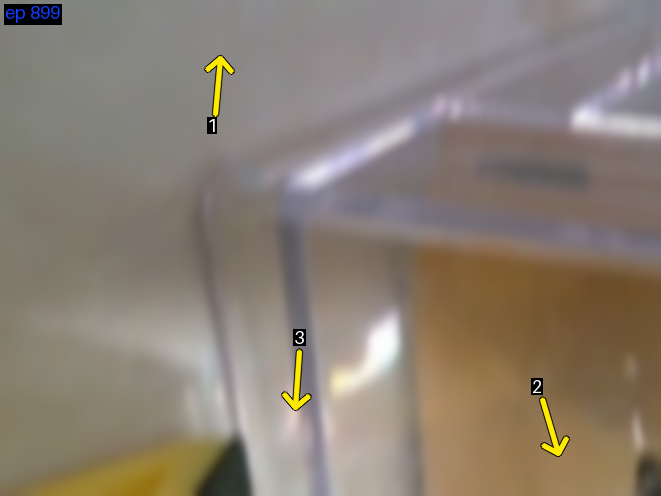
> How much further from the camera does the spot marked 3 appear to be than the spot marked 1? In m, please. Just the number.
0.022
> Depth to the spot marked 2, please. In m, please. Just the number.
0.102
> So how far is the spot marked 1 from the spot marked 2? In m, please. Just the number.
0.059
